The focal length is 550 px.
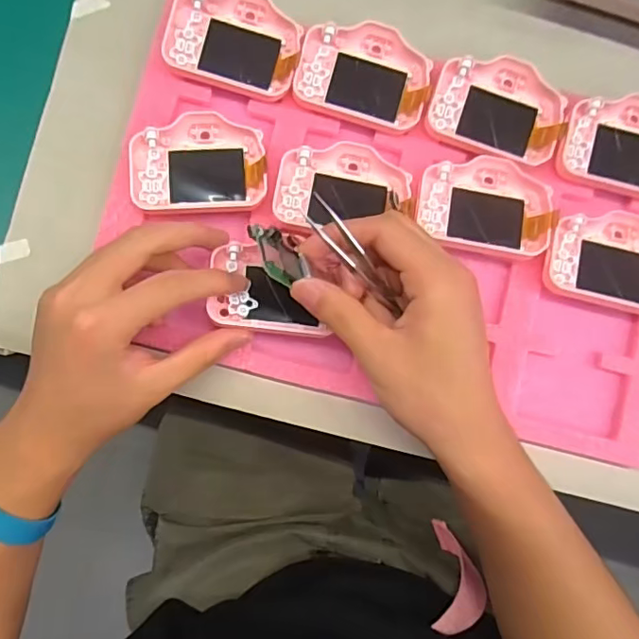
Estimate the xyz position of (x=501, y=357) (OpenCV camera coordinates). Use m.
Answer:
(0.116, 0.026, 0.360)

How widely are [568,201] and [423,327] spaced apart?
0.548 ft

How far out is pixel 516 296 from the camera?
36.5 centimetres

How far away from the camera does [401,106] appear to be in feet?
1.226

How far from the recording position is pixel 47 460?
302 mm

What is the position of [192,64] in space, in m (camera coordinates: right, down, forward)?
(-0.083, -0.164, 0.363)

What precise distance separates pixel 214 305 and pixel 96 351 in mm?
81

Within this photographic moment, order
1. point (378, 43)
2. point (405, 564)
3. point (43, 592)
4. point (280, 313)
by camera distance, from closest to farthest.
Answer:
point (280, 313)
point (378, 43)
point (405, 564)
point (43, 592)

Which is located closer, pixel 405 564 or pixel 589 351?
pixel 589 351

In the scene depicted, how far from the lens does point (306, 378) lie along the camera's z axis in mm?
346

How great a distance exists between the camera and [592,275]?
1.199 feet

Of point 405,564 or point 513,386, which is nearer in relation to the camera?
point 513,386

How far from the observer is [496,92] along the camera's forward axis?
1.254 feet

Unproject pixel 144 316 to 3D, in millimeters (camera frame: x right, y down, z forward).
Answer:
(-95, -1, 290)

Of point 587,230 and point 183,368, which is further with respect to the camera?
point 587,230

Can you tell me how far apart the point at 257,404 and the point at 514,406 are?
0.541 ft

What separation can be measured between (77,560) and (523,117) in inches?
37.89

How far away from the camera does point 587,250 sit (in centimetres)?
37.0

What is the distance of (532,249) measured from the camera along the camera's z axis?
0.363m

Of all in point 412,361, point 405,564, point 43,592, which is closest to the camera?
point 412,361

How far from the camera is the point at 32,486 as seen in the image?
301 millimetres

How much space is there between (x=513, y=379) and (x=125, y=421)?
242mm

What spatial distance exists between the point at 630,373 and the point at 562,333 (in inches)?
1.92
